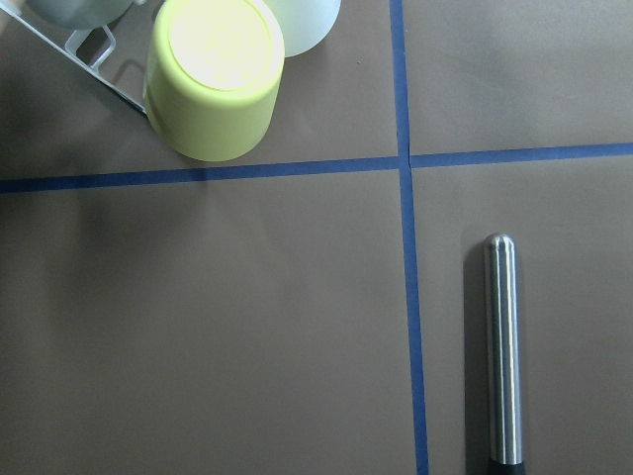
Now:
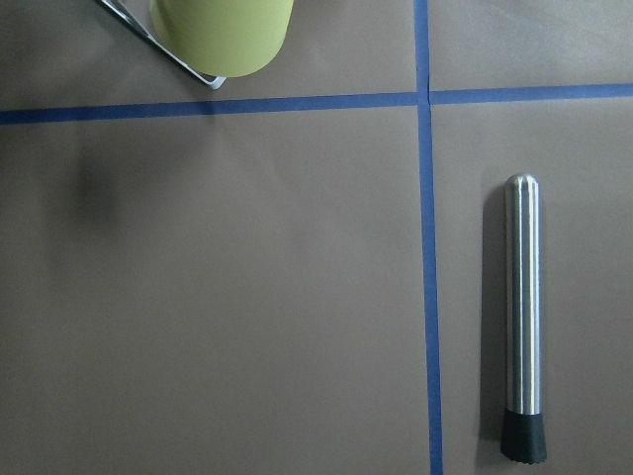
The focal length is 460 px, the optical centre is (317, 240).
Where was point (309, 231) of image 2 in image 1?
[297, 289]
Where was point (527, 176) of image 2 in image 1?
[504, 237]
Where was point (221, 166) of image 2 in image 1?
[213, 229]
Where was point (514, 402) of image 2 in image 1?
[497, 452]
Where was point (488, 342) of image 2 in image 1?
[471, 393]
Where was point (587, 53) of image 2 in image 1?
[558, 117]
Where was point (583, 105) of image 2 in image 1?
[556, 166]
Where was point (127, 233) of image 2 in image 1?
[124, 294]
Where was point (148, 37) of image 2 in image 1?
[143, 111]
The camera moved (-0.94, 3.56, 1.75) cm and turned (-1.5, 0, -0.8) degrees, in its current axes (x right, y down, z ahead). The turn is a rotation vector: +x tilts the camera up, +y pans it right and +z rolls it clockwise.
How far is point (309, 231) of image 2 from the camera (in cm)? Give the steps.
Same point in image 1: (297, 289)
Lens distortion: small
Without the rotation = (297, 289) rotated by (1.5, 0, 0.8) degrees = (296, 277)
Shift in y = 277 - 231 = 46 px
Pixels from centre = 277 - 240 = 37 px
Depth = (focal length · move down - pixels from centre · move ahead) / shift = (460 · 3.56 - 37 · 1.75) / 46 = (1637.6 - 64.75) / 46 = 1572.85 / 46 = 34.2 cm
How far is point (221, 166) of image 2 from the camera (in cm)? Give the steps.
Same point in image 1: (213, 229)
Lens distortion: small
Without the rotation = (213, 229) rotated by (1.5, 0, 0.8) degrees = (213, 215)
Shift in y = 215 - 166 = 49 px
Pixels from centre = 215 - 240 = -25 px
Depth = (focal length · move down - pixels from centre · move ahead) / shift = (460 · 3.56 - (-25) · 1.75) / 49 = (1637.6 - (-43.75)) / 49 = 1681.35 / 49 = 34.3 cm
